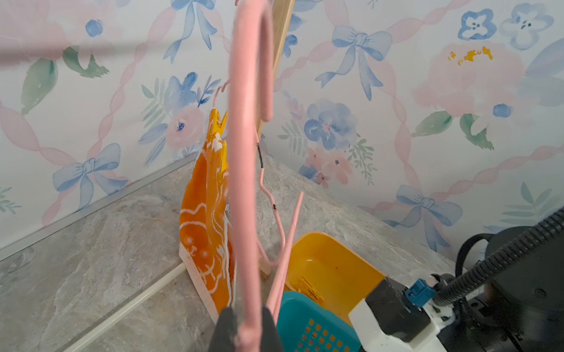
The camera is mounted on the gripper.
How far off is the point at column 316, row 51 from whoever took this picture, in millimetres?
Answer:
808 millimetres.
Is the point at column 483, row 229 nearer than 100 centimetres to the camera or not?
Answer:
Yep.
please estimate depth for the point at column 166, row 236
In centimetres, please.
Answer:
59.7 centimetres.
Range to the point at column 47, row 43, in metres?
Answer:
0.411 metres.
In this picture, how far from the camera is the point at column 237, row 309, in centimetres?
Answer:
8.0 centimetres.
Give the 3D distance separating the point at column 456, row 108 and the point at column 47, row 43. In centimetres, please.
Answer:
79.2 centimetres.
